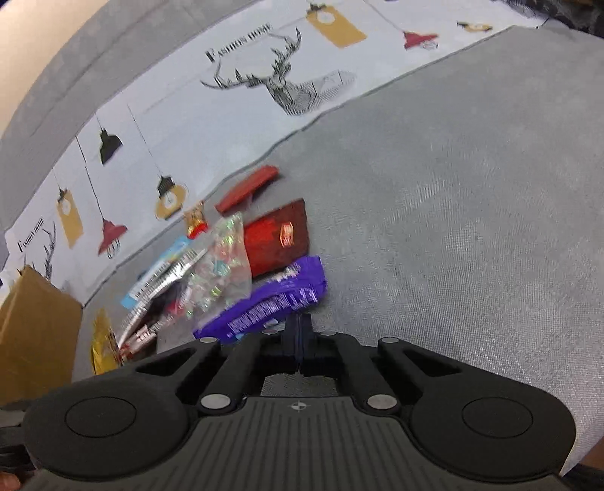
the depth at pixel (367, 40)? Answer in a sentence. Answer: I'd estimate 14.1 inches.
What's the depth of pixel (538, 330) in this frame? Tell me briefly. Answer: Maybe 4.1 inches.
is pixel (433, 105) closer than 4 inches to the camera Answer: no
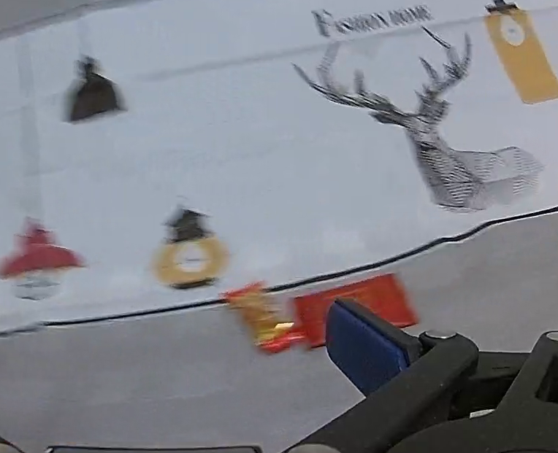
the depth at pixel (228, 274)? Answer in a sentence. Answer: I'd estimate 16.7 inches.
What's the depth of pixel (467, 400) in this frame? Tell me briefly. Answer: Maybe 3.6 inches.
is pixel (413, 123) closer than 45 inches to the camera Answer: yes
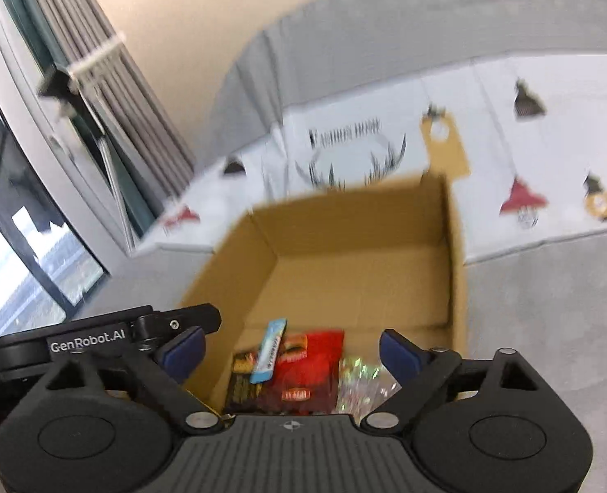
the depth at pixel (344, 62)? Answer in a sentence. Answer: I'd estimate 20.0 inches.
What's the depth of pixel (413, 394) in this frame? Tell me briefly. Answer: Maybe 2.6 inches.
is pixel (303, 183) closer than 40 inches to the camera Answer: yes
